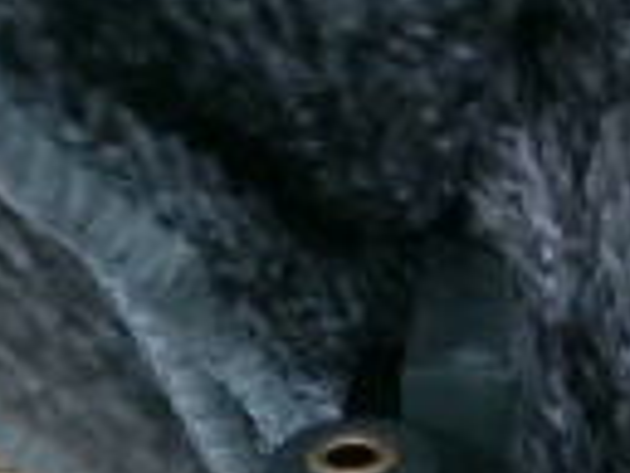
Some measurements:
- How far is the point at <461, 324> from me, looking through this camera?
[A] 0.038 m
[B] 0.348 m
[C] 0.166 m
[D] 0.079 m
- D
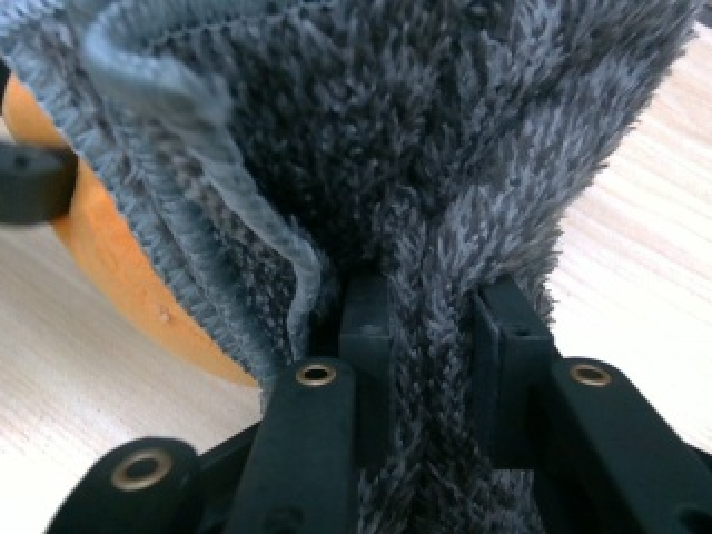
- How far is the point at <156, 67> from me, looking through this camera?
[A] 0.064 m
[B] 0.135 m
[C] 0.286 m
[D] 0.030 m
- A
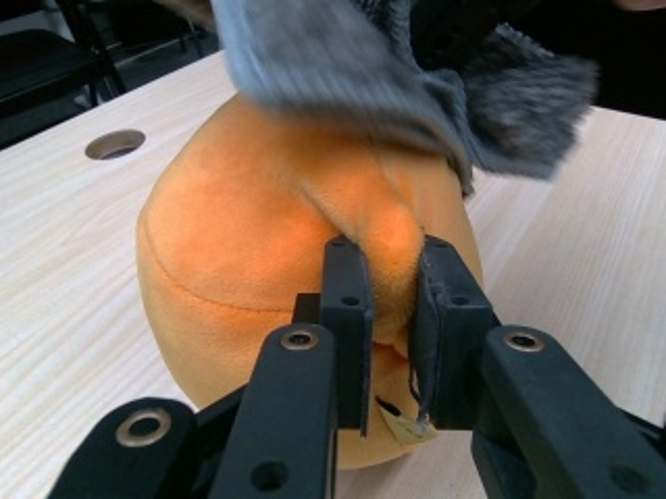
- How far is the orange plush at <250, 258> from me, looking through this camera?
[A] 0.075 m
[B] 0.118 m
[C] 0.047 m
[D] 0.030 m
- B
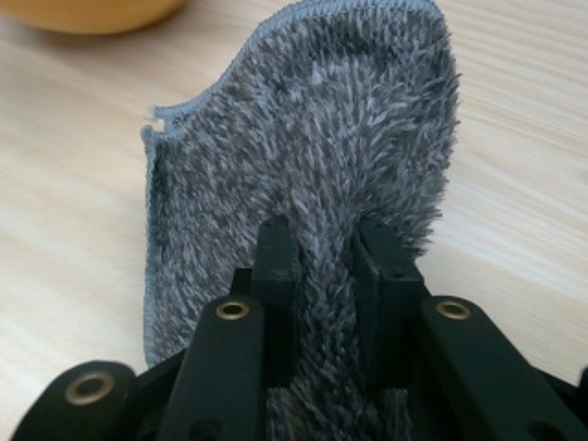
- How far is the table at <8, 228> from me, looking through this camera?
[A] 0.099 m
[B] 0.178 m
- B
